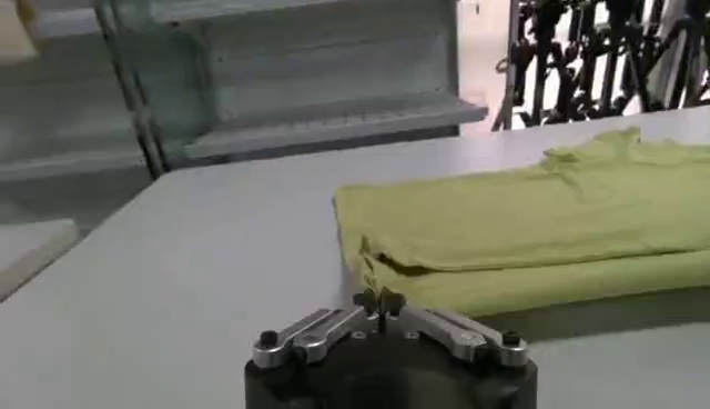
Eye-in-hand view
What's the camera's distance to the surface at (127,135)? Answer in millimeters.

1311

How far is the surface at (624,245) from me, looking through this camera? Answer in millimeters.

286

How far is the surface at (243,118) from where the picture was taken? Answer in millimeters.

1364

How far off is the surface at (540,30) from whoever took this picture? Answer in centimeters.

116.1

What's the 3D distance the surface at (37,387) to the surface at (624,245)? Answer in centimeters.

42.0

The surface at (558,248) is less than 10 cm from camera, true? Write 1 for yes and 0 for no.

0

